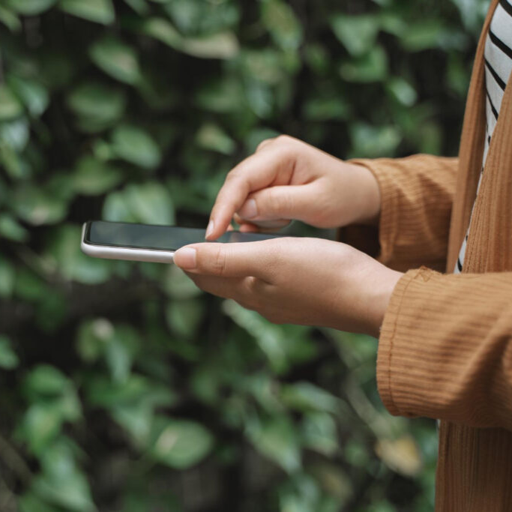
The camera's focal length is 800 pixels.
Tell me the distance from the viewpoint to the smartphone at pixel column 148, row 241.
Its depth is about 19.4 in.
